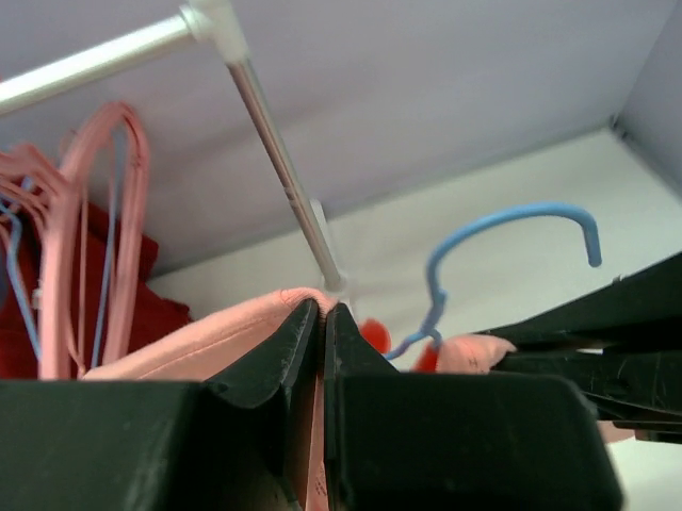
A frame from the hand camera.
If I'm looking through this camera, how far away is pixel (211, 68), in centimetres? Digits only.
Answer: 53.7
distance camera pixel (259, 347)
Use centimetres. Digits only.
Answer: 9.9
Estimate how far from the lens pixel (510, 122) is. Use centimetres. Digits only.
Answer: 76.7
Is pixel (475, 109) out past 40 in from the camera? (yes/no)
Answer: No.
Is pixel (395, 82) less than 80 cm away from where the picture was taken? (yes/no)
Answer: Yes.
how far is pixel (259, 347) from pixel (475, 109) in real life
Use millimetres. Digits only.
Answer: 729
